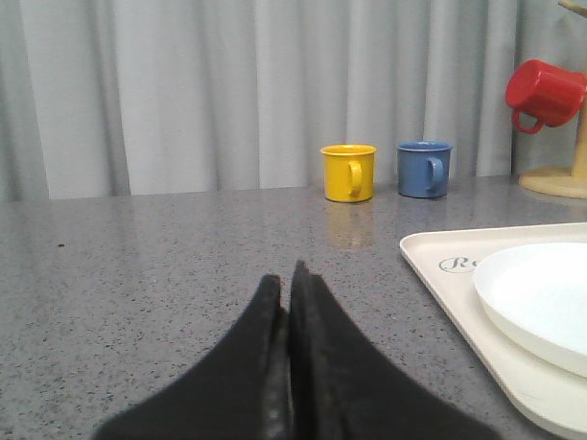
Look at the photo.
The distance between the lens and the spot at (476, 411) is 9.8 inches.
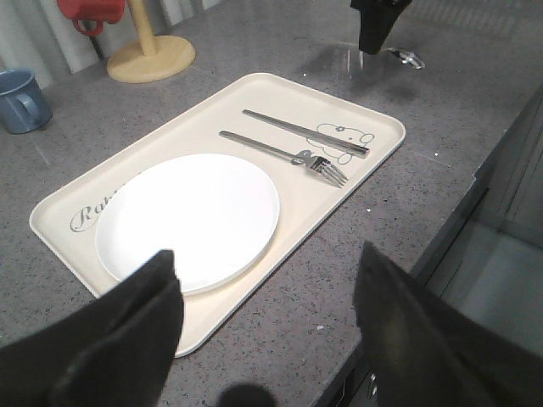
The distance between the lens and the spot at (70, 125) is 23.9 inches.
